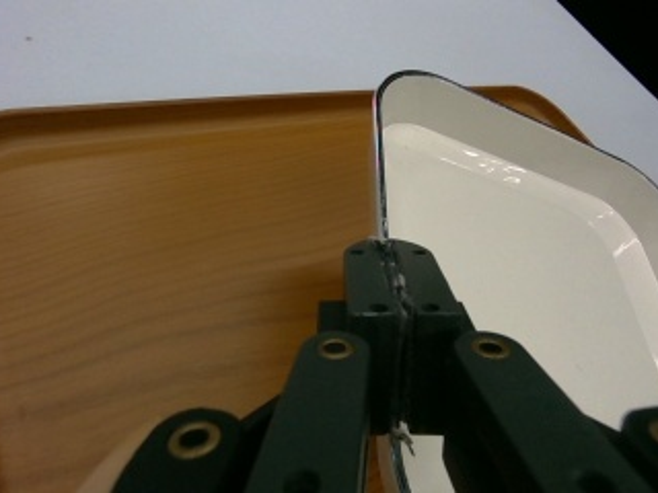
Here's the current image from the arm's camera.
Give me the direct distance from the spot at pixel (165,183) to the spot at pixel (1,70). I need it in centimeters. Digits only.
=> 9.3
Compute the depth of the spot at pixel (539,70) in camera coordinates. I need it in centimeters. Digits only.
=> 40.6
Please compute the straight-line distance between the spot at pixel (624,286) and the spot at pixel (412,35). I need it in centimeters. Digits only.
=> 26.3
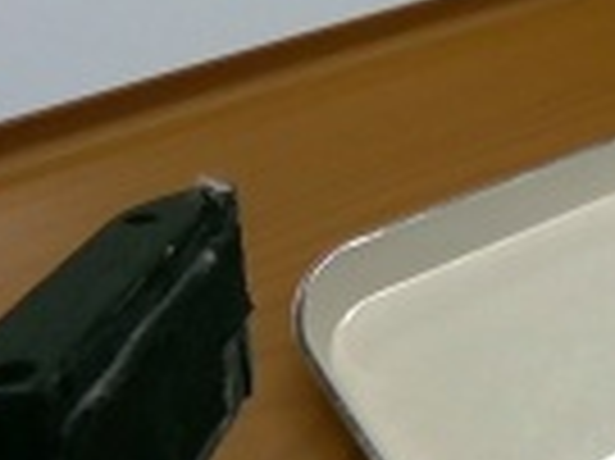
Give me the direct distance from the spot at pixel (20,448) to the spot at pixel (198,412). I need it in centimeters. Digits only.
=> 2.2
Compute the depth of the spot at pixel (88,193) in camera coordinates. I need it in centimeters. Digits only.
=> 33.2
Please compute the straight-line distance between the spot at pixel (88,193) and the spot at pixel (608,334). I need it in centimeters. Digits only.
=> 16.7
